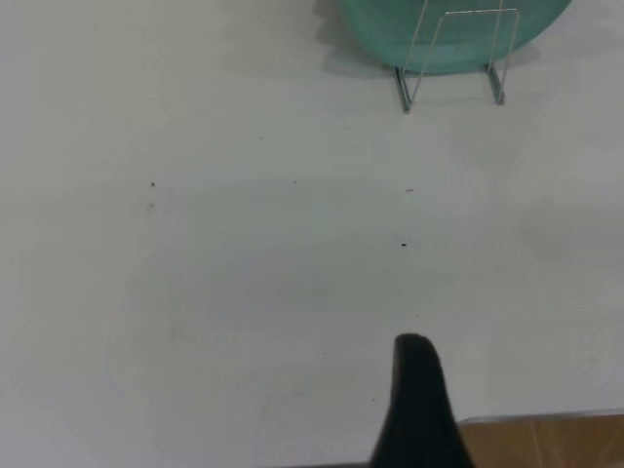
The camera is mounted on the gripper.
Does pixel (469, 150) lie beyond 100 centimetres of the camera? (Y/N) N.
Would you say pixel (540, 370) lies more than 20 centimetres from where the camera is? (Y/N) Y.
camera to pixel (84, 102) distance pls
Roughly is fine. Say it as you would aloud. Fifty-five centimetres.
is pixel (147, 211) more distant from the lens than pixel (412, 412)
(Y/N) Y.
camera to pixel (154, 237) distance pls
Roughly is fine. Say it as you would aloud. Forty-eight centimetres.
Has pixel (482, 83) got more than 100 centimetres of space between it and the camera? (Y/N) N.
